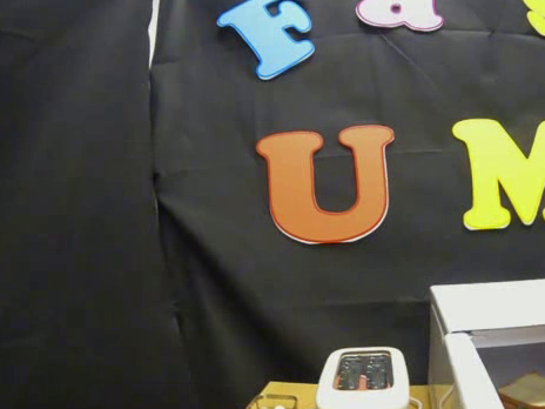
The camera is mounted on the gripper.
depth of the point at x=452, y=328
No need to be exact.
0.37 meters
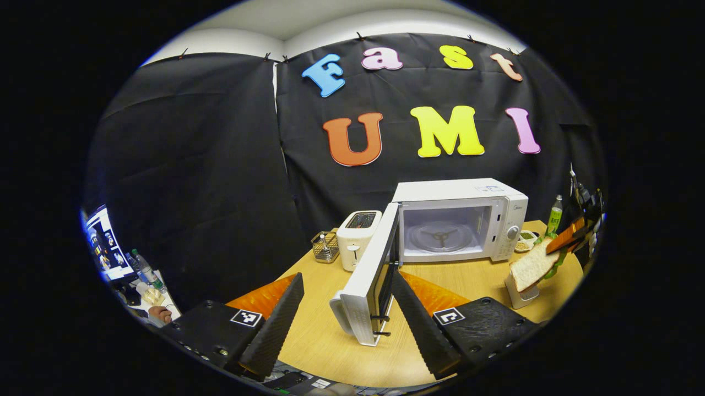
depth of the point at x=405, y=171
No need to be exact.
0.78 meters
